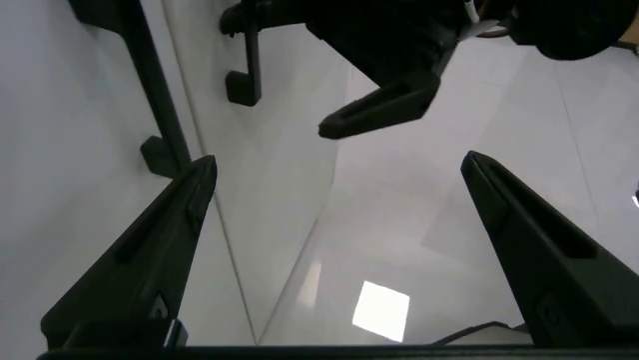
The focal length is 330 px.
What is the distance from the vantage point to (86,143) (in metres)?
0.14

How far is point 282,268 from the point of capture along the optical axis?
54.9cm

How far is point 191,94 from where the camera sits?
0.20 m

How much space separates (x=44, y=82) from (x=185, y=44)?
80mm

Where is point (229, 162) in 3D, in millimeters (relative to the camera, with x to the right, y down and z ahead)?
(-73, -18, 265)

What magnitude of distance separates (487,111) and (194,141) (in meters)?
1.16

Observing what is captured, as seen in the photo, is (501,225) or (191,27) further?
(191,27)

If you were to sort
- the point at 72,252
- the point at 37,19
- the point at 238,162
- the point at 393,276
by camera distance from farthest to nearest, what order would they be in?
the point at 393,276 > the point at 238,162 > the point at 72,252 > the point at 37,19

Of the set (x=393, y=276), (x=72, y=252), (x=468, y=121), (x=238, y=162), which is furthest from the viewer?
(x=468, y=121)

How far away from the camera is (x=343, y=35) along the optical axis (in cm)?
21.2

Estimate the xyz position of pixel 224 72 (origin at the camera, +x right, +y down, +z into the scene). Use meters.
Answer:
(-0.065, -0.077, 0.222)

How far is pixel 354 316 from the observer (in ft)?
2.09

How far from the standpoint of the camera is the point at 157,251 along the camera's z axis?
0.274 ft

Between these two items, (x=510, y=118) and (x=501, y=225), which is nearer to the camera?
(x=501, y=225)

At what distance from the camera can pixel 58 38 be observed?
0.386 feet

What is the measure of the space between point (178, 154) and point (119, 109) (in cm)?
3.3

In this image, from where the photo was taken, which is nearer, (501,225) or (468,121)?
(501,225)

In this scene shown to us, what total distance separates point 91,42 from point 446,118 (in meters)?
1.09

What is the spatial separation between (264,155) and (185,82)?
0.15m

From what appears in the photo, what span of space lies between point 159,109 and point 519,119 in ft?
4.11

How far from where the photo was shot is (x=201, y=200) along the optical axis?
0.368 ft

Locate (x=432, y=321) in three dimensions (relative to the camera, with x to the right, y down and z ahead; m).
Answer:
(0.229, 0.275, 0.649)

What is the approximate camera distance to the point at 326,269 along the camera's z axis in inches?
27.39
